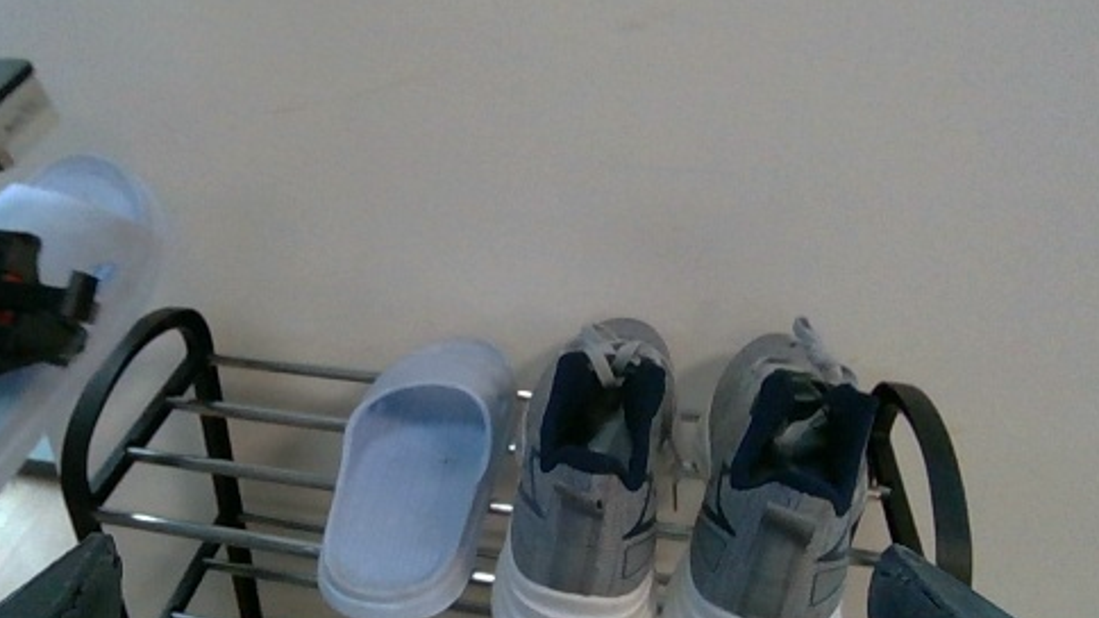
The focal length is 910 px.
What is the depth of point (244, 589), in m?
0.784
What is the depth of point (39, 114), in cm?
37.1
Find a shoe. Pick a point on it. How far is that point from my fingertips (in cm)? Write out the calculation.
Where the fingertips would meet: pixel (494, 568), depth ~ 10.0 cm
Shoe: pixel (575, 564), depth ~ 44.8 cm
Ahead = object depth - fingertip depth = 44.8 - 10.0 = 34.8 cm
Right of the fingertips ~ 6.8 cm
Down from the fingertips ~ 7.6 cm
Straight-line distance = sqrt(ahead**2 + right**2 + down**2) = sqrt(34.8**2 + 6.8**2 + 7.6**2) = 36.3 cm
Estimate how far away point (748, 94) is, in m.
0.528
